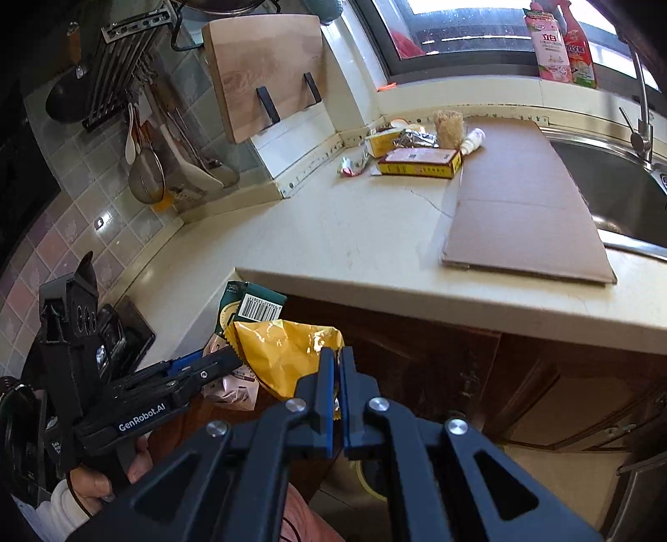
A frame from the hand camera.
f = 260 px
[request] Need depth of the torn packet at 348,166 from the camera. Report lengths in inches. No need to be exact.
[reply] 16
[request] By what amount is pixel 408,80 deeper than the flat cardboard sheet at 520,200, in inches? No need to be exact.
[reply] 13
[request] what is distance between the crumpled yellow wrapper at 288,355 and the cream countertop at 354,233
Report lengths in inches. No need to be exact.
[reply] 8
